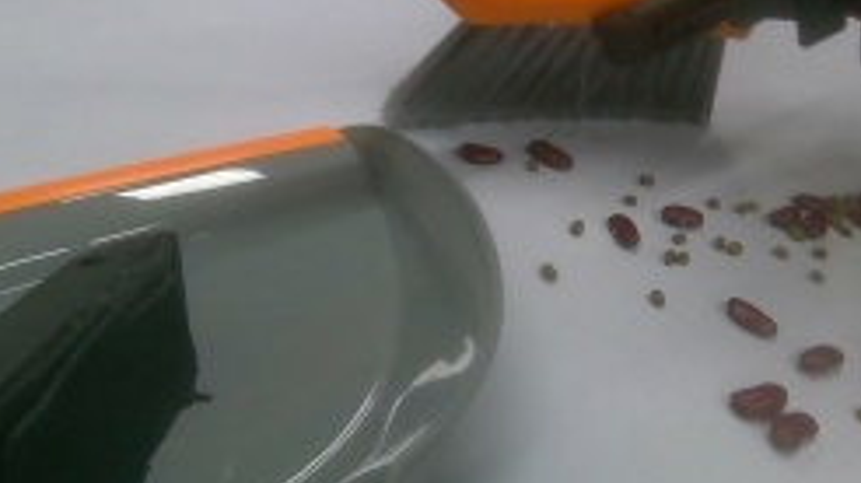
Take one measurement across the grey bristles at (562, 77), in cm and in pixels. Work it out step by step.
True size ≈ 12.6 cm
Endpoints: (407, 77), (719, 77)
Size in pixels = 719 - 407 = 312 px
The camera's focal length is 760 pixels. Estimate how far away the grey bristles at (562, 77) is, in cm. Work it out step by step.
Distance = focal length · true size / size in pixels = 760 · 12.6 / 312 = 30.7 cm
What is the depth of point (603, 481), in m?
0.184
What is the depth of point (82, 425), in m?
0.067
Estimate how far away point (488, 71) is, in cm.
28.5
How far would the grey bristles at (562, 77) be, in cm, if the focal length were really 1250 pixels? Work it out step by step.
Distance = focal length · true size / size in pixels = 1250 · 12.6 / 312 = 50.5 cm
